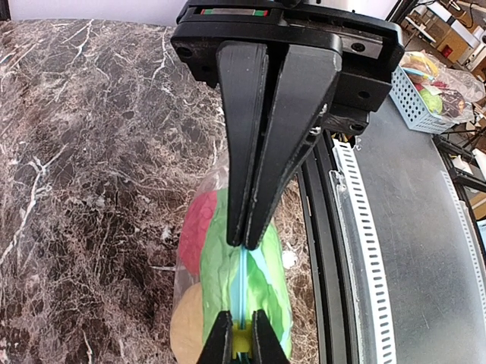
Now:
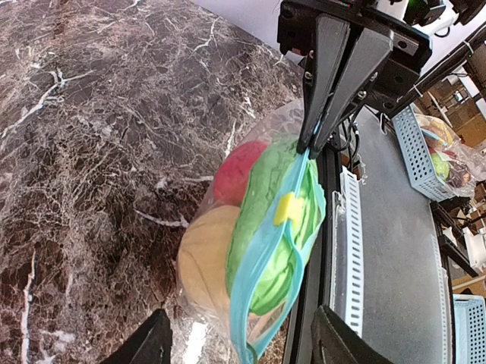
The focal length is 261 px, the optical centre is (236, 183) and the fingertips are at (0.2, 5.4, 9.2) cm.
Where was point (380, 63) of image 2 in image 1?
[325, 94]
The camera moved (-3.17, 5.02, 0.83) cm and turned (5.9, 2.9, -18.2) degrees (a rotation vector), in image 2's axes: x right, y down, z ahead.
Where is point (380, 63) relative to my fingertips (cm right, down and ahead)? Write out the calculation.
Match in image 1: (325, 94)
Lens distortion: too large to triangulate
Depth ≈ 11.6 cm
Right of the camera ≈ 7.8 cm
Down from the camera ≈ -6.5 cm
Offset = (right, down, depth) - fingertips = (7.8, -6.5, 11.6) - (0.2, 5.4, 9.2) = (7.6, -11.9, 2.4) cm
Would closing now pinch that exact spot? no
